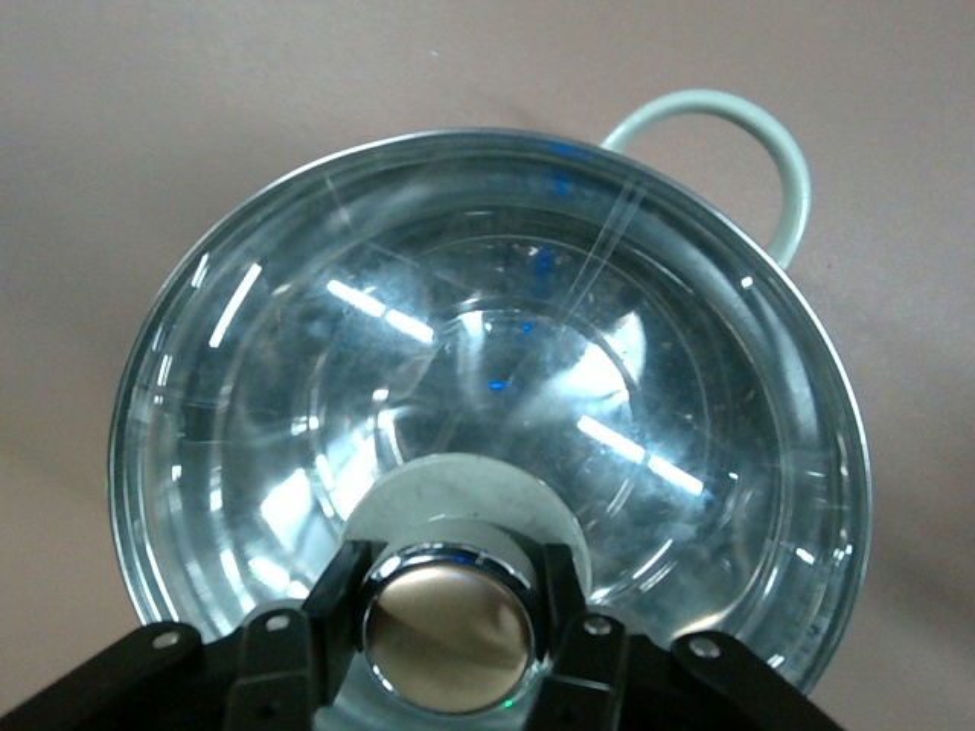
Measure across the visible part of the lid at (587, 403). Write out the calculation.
Actual span ~ 25.5 cm
Opposite edges: (129, 365), (860, 427)
Apparent span = sqrt((860 - 129)**2 + (427 - 365)**2) = 734 px
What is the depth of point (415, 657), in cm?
13.9
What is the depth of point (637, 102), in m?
0.290
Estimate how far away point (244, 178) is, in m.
0.314
